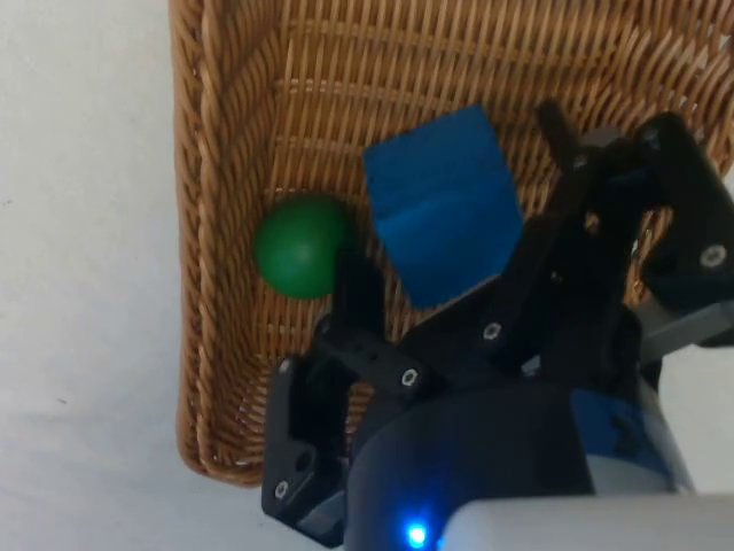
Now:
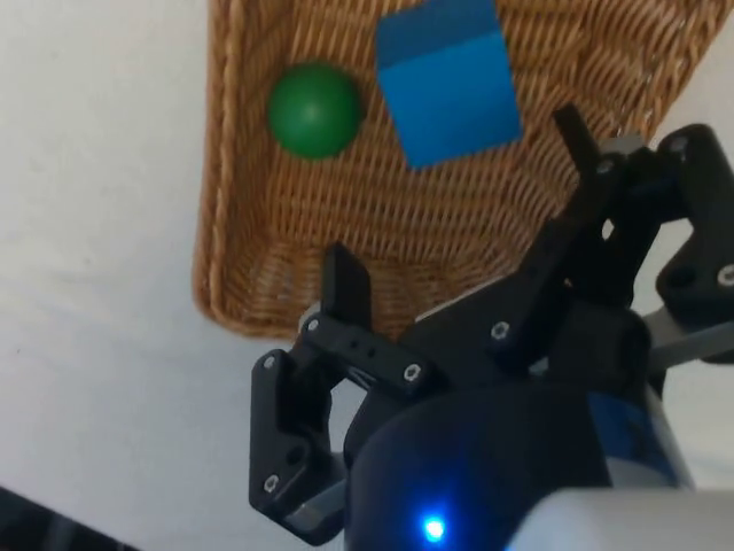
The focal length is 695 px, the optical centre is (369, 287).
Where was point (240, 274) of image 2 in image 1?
[229, 417]
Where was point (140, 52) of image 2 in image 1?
[101, 194]
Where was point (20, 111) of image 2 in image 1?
out of view
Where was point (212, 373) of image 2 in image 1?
[205, 497]
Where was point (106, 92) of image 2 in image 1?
[66, 237]
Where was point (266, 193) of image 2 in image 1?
[252, 324]
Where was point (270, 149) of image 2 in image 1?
[253, 283]
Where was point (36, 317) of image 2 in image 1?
[8, 462]
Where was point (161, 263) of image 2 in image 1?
[140, 397]
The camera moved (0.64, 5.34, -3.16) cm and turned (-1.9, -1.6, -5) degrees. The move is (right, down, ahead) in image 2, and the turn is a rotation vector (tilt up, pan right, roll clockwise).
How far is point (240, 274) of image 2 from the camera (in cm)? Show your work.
In image 1: (229, 417)
Lens distortion: small
Without the rotation = (229, 417) rotated by (1.9, 1.6, 5) degrees = (240, 381)
Disparity in y = 381 − 274 = 107 px
Pixels from centre = 381 − 287 = 94 px
Depth = (focal length × move down − pixels from centre × move ahead) ÷ disparity = (695 × 5.34 − 94 × (-3.16)) ÷ 107 = (3711.3 − (-297.04)) ÷ 107 = 4008.34 ÷ 107 = 37.5 cm
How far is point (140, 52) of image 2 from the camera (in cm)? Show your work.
In image 1: (101, 194)
Lens distortion: small
Without the rotation = (101, 194) rotated by (1.9, 1.6, 5) degrees = (132, 149)
Disparity in y = 149 − 52 = 97 px
Pixels from centre = 149 − 287 = -138 px
Depth = (focal length × move down − pixels from centre × move ahead) ÷ disparity = (695 × 5.34 − (-138) × (-3.16)) ÷ 97 = (3711.3 − 436.08) ÷ 97 = 3275.22 ÷ 97 = 33.8 cm
